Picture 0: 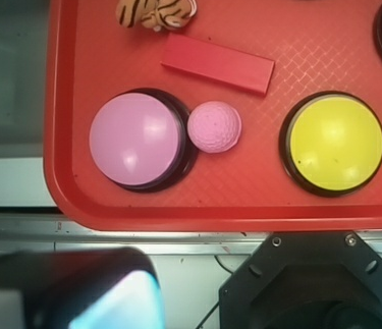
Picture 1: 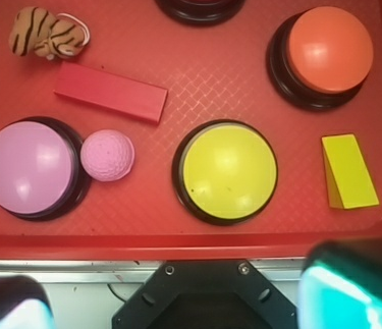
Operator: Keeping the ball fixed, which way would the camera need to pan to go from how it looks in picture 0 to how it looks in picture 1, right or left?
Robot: Right
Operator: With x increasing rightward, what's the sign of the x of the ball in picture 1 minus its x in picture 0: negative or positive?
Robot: Negative
